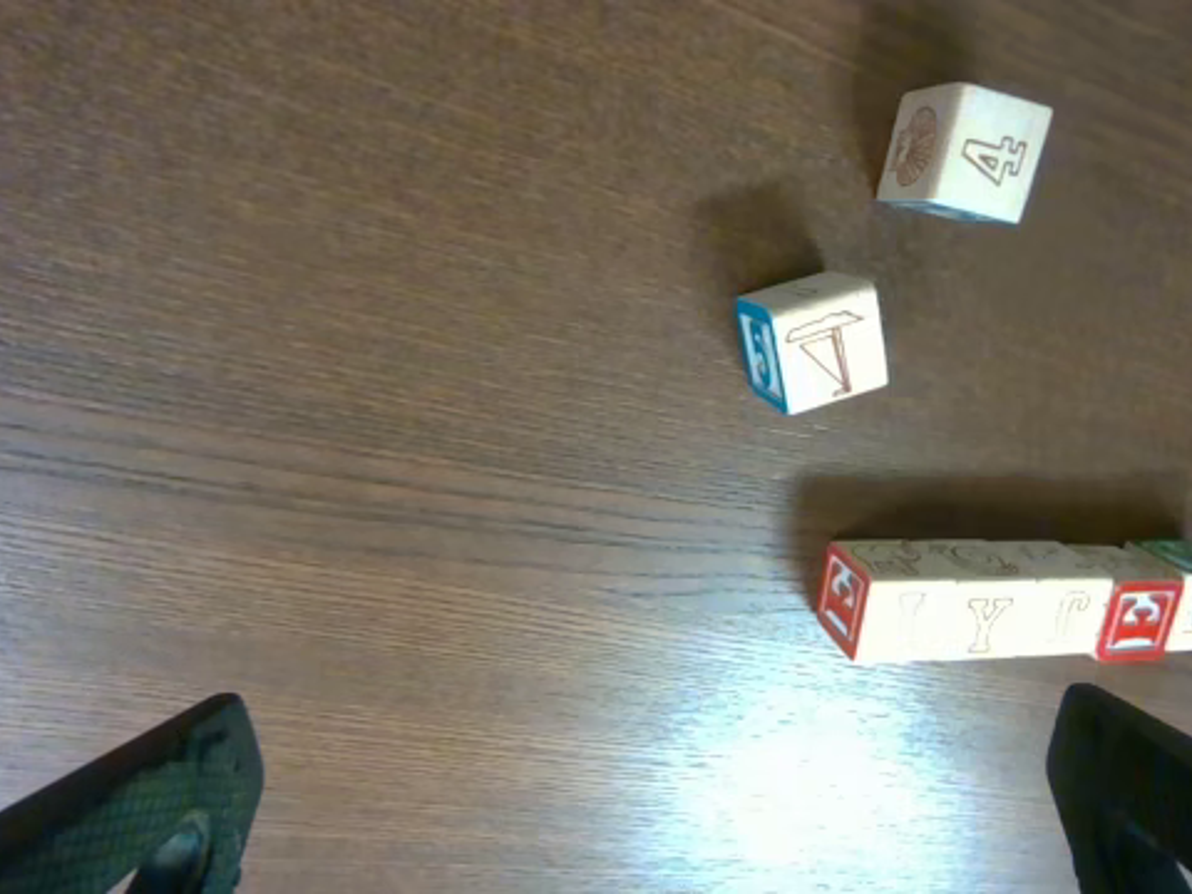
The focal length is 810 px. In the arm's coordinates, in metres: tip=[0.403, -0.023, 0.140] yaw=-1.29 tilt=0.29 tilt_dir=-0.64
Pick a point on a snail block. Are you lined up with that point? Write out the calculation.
Snail block: at (969, 132)
Going straight down, the gripper lands at: (538, 425)
Offset right in the image ≈ 0.111 m
Offset up in the image ≈ 0.080 m
Image right, in the arm's axes = (cos(yaw), sin(yaw)) = (cos(-1.29), sin(-1.29)) = (0.277, -0.961)
Image up, in the arm's axes = (-sin(yaw), cos(yaw)) = (0.961, 0.277)
Move = offset right · image right + offset up · image up = 0.111 · (0.277, -0.961) + 0.080 · (0.961, 0.277) = (0.108, -0.085) m
Goal = tip + move = (0.403, -0.023) + (0.108, -0.085) = (0.511, -0.108) m
Distance to move = √(0.108² + (-0.085)²) = 0.137 m
Lined up (within 0.02 m)? 0.137 ≥ 0.02, so no
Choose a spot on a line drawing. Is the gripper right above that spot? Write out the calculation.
Line drawing: at (815, 336)
Going straight down, the gripper lands at: (538, 425)
Offset right in the image ≈ 0.072 m
Offset up in the image ≈ 0.028 m
Image right, in the arm's axes = (cos(yaw), sin(yaw)) = (cos(-1.29), sin(-1.29)) = (0.277, -0.961)
Image up, in the arm's axes = (-sin(yaw), cos(yaw)) = (0.961, 0.277)
Move = offset right · image right + offset up · image up = 0.072 · (0.277, -0.961) + 0.028 · (0.961, 0.277) = (0.047, -0.061) m
Goal = tip + move = (0.403, -0.023) + (0.047, -0.061) = (0.450, -0.084) m
Distance to move = √(0.047² + (-0.061)²) = 0.077 m
Lined up (within 0.02 m)? 0.077 ≥ 0.02, so no
